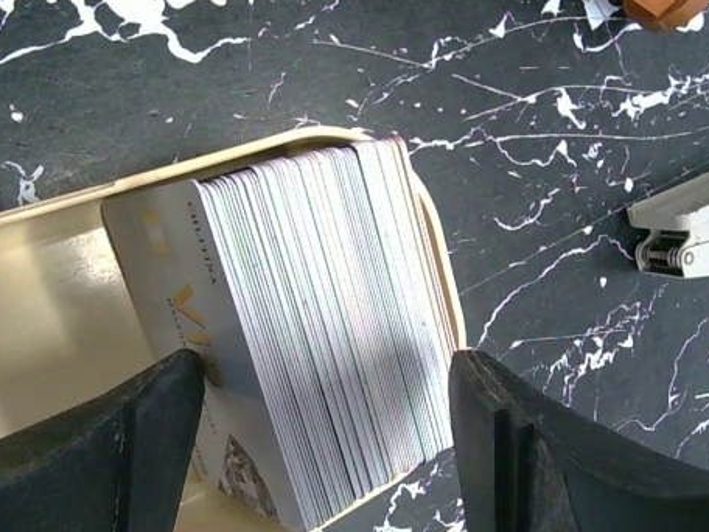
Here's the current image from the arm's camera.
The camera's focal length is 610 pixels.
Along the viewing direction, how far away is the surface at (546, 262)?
~26.3 cm
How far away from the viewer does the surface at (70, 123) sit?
~16.6 cm
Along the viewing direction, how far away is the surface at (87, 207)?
~16.4 cm
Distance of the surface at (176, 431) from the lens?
~12.2 cm
